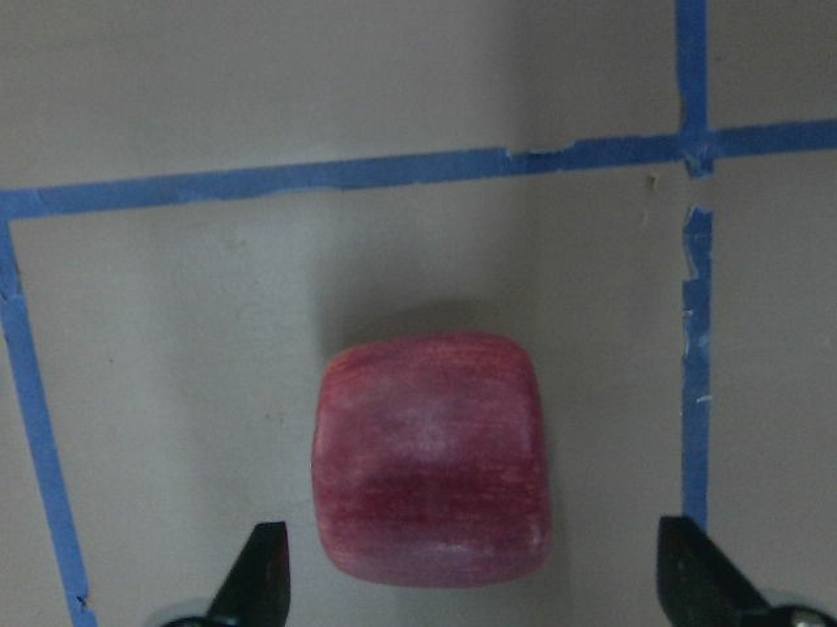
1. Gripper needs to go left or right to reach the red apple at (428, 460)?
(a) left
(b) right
(a) left
